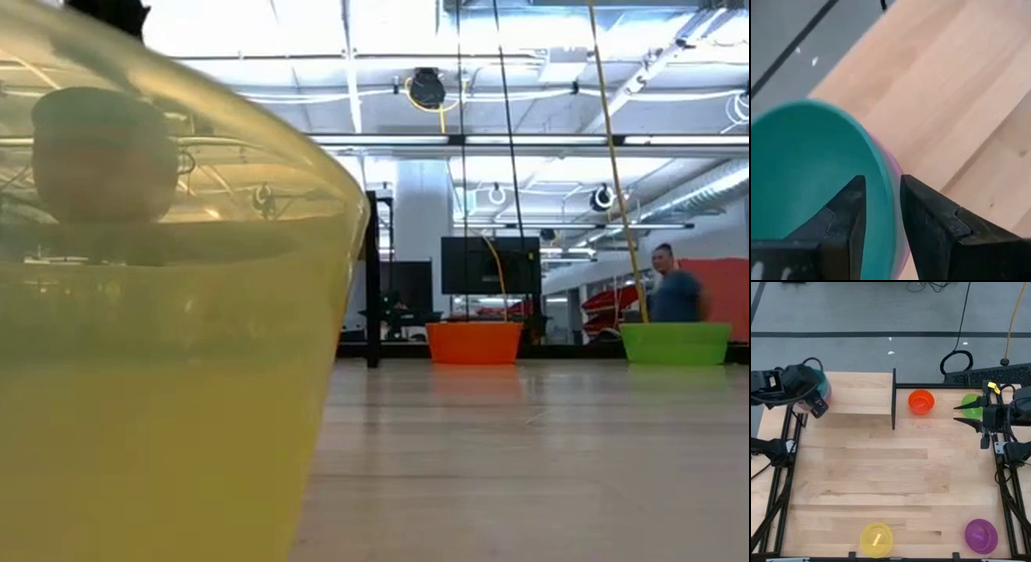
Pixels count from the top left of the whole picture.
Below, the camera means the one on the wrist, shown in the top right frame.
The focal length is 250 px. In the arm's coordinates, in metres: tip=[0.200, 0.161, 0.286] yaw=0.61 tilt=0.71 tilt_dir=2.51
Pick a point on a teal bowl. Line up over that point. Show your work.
Teal bowl: at (793, 179)
Spot straight below the gripper: (916, 208)
Offset right in the image ≈ -0.086 m
Offset up in the image ≈ 0.018 m
Image right, in the arm's axes = (cos(yaw), sin(yaw)) = (cos(0.61), sin(0.61)) = (0.820, 0.573)
Image up, in the arm's axes = (-sin(yaw), cos(yaw)) = (-0.573, 0.820)
Move = offset right * image right + offset up * image up = -0.086 * (0.820, 0.573) + 0.018 * (-0.573, 0.820) = (-0.081, -0.035) m
New position = tip + move = (0.200, 0.161) + (-0.081, -0.035) = (0.119, 0.126) m
Distance to move = sqrt((-0.081)^2 + (-0.035)^2) = 0.088 m
Lined up to begin with (within 0.02 m)? 0.088 >= 0.02, so no
